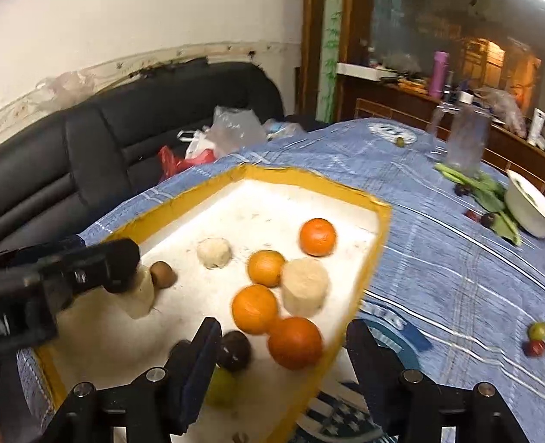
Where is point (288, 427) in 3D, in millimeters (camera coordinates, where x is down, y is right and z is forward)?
(91, 6, 91)

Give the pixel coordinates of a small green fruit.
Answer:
(539, 330)

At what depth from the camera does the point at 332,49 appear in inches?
49.67

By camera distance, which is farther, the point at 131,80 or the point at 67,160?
the point at 131,80

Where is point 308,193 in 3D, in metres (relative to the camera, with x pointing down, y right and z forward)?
(-0.032, 0.040, 0.292)

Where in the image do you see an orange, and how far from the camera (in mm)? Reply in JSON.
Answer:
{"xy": [295, 343], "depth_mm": 141}

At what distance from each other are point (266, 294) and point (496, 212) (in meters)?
0.41

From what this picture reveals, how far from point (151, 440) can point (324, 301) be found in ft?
0.53

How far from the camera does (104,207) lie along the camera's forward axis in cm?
75.8

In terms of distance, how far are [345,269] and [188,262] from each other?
0.14 metres

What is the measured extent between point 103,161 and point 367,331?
939 mm

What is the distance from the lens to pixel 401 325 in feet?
0.60

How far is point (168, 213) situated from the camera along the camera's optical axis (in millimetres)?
247

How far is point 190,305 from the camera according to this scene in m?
0.19

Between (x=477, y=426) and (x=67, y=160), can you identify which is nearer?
(x=477, y=426)

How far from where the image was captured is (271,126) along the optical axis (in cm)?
104.9

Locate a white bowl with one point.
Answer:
[530,208]

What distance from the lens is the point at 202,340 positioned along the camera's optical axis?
90 mm

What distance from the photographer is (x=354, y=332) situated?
0.311ft

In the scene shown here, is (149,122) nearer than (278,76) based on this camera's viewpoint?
Yes
